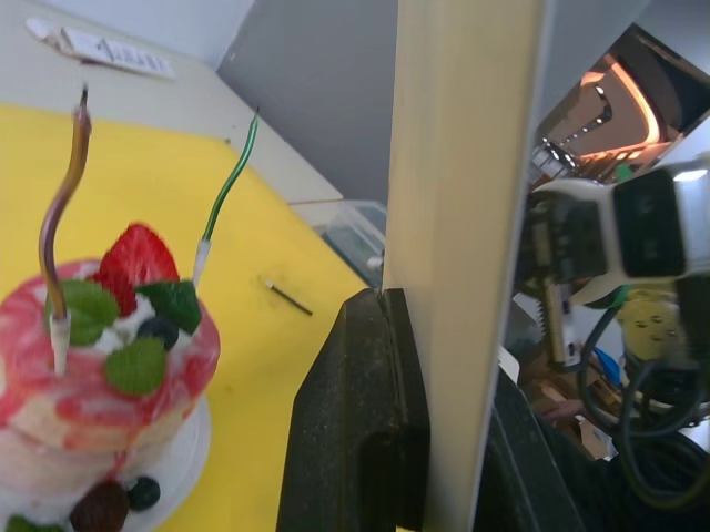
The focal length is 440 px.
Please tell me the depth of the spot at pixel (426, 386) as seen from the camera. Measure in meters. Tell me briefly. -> Its depth is about 0.060 meters.
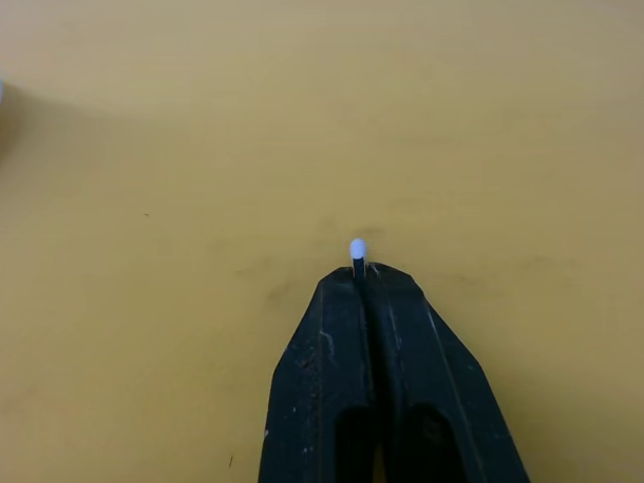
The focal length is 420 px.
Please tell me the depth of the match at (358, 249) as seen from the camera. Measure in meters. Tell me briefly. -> Its depth is about 0.104 meters.
